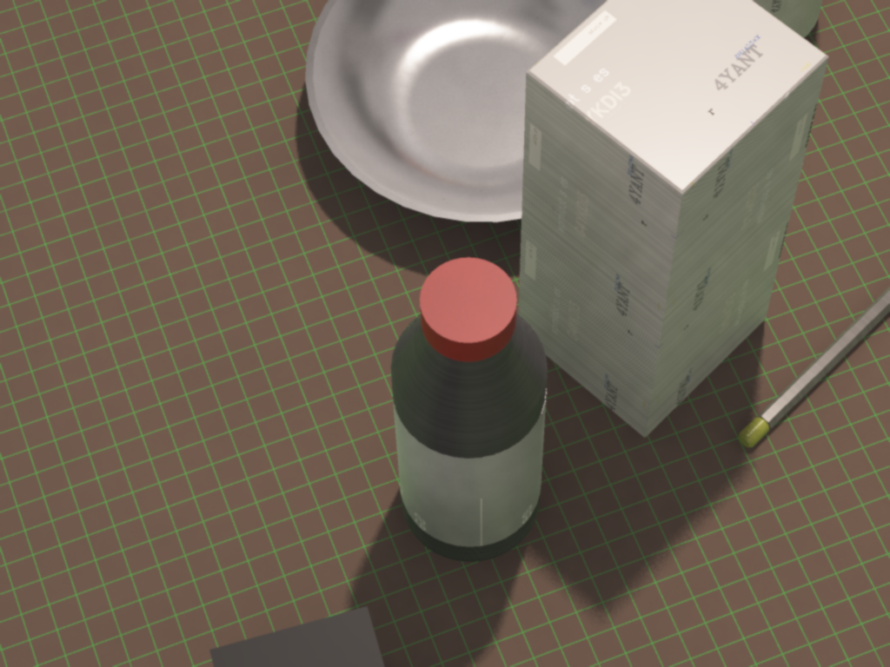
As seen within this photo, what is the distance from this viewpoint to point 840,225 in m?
0.878

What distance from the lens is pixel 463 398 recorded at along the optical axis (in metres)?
0.708

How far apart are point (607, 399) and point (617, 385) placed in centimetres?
1.8

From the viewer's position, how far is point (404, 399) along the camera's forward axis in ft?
2.372

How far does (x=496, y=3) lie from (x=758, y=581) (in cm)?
26.8

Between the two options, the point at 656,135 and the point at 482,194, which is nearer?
the point at 656,135

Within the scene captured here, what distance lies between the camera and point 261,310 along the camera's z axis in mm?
864

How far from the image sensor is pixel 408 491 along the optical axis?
78.8cm

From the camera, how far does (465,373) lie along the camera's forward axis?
27.61 inches

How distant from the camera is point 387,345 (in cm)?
85.6

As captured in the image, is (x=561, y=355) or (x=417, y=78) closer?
(x=561, y=355)

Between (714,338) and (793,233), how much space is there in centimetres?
8.0

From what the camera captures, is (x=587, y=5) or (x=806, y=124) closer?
(x=806, y=124)

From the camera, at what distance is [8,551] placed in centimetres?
81.9

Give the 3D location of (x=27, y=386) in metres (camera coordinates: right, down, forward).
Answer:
(-0.160, 0.020, 0.850)

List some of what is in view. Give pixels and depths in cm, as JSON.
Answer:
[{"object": "bowl", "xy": [434, 95], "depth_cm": 90.4}, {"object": "bottle", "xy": [469, 414], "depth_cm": 71.2}]

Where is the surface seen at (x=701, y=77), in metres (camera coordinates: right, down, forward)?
(0.080, -0.080, 0.697)

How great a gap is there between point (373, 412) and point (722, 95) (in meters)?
0.214
